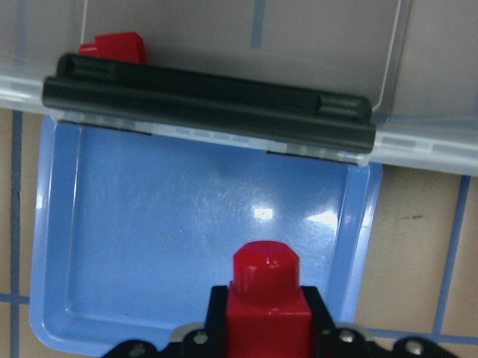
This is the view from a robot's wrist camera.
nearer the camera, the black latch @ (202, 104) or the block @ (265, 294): block
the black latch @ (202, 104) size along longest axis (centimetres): 17.8
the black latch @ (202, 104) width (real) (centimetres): 3.0
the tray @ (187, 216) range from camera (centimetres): 36.8
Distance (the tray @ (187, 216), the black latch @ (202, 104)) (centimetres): 20.2
